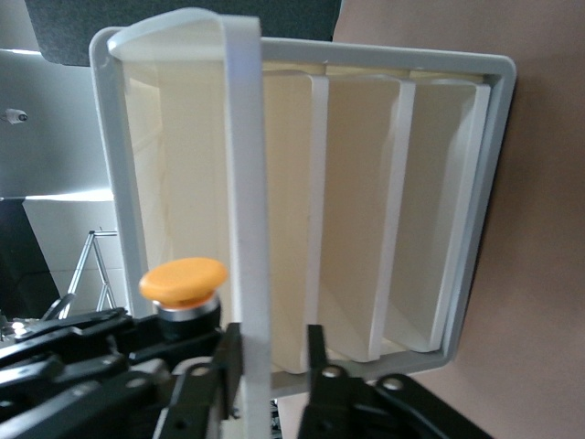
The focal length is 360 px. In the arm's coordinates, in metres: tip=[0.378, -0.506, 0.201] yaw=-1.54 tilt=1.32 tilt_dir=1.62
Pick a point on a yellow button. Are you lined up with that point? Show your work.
Yellow button: at (181, 283)
Spot straight below the gripper: (273, 357)
Gap right in the image ~ -0.033 m
Gap up in the image ~ 0.031 m
Image right, in the arm's axes = (cos(yaw), sin(yaw)) = (cos(-1.54), sin(-1.54)) = (0.031, -1.000)
Image up, in the arm's axes = (-sin(yaw), cos(yaw)) = (1.000, 0.031)
Move = gap right * image right + gap up * image up = -0.033 * (0.031, -1.000) + 0.031 * (1.000, 0.031) = (0.030, 0.034) m
Target = tip + move = (0.378, -0.506) + (0.030, 0.034) = (0.408, -0.472) m
Distance to move = sqrt(0.030**2 + 0.034**2) = 0.045 m
Lined up (within 0.02 m)? 0.045 >= 0.02, so no
